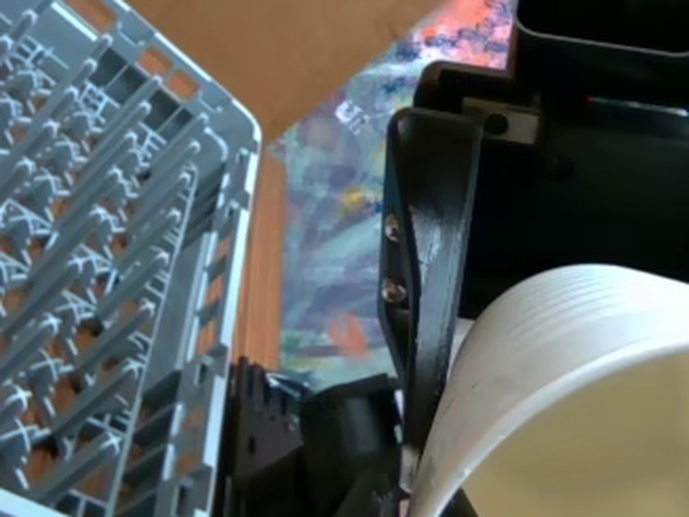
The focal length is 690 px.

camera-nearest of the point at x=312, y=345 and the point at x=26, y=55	point at x=26, y=55
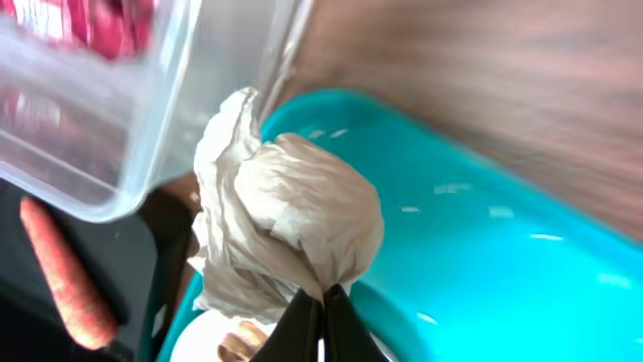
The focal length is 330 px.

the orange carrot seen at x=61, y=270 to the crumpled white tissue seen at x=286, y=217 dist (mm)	248
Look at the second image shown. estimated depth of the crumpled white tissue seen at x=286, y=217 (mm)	95
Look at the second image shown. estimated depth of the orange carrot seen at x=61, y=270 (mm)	246
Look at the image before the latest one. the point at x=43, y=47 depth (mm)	636
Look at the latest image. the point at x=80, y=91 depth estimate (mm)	227
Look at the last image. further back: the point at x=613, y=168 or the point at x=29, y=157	point at x=613, y=168
